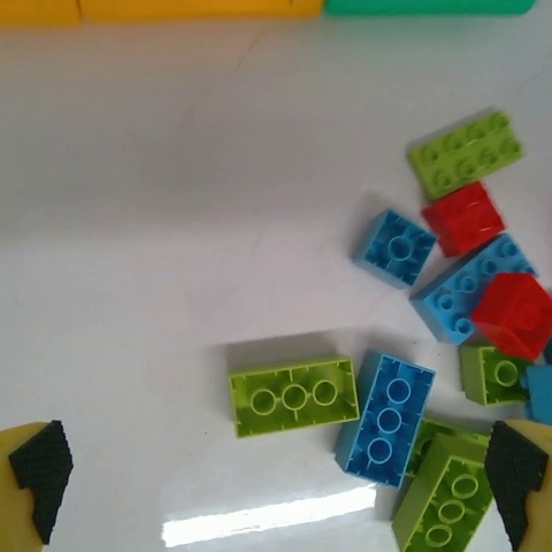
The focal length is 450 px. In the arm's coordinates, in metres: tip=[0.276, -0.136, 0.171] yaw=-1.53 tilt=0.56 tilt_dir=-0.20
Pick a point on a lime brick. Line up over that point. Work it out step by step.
Lime brick: at (293, 396)
Where the gripper would land: (235, 370)
Gap right in the image ~ 0.029 m
Gap up in the image ~ -0.014 m
Image right, in the arm's axes = (cos(yaw), sin(yaw)) = (cos(-1.53), sin(-1.53)) = (0.041, -0.999)
Image up, in the arm's axes = (-sin(yaw), cos(yaw)) = (0.999, 0.041)
Move = gap right * image right + gap up * image up = 0.029 * (0.041, -0.999) + (-0.014) * (0.999, 0.041) = (-0.013, -0.030) m
New position = tip + move = (0.276, -0.136) + (-0.013, -0.030) = (0.263, -0.166) m
Length of the move = sqrt((-0.013)**2 + (-0.030)**2) = 0.033 m
Lined up already (within 0.02 m)? 0.033 >= 0.02, so no
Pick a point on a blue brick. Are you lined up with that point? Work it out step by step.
Blue brick: at (375, 445)
Where the gripper would land: (235, 370)
Gap right in the image ~ 0.072 m
Gap up in the image ~ -0.041 m
Image right, in the arm's axes = (cos(yaw), sin(yaw)) = (cos(-1.53), sin(-1.53)) = (0.041, -0.999)
Image up, in the arm's axes = (-sin(yaw), cos(yaw)) = (0.999, 0.041)
Move = gap right * image right + gap up * image up = 0.072 * (0.041, -0.999) + (-0.041) * (0.999, 0.041) = (-0.038, -0.074) m
New position = tip + move = (0.276, -0.136) + (-0.038, -0.074) = (0.238, -0.210) m
Length of the move = sqrt((-0.038)**2 + (-0.074)**2) = 0.083 m
Lined up (within 0.02 m)? 0.083 >= 0.02, so no
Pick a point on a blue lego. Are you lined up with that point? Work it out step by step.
Blue lego: at (396, 247)
Where the gripper would land: (235, 370)
Gap right in the image ~ 0.087 m
Gap up in the image ~ 0.064 m
Image right, in the arm's axes = (cos(yaw), sin(yaw)) = (cos(-1.53), sin(-1.53)) = (0.041, -0.999)
Image up, in the arm's axes = (-sin(yaw), cos(yaw)) = (0.999, 0.041)
Move = gap right * image right + gap up * image up = 0.087 * (0.041, -0.999) + 0.064 * (0.999, 0.041) = (0.068, -0.084) m
New position = tip + move = (0.276, -0.136) + (0.068, -0.084) = (0.344, -0.220) m
Length of the move = sqrt(0.068**2 + (-0.084)**2) = 0.108 m
Lined up (within 0.02 m)? 0.108 >= 0.02, so no
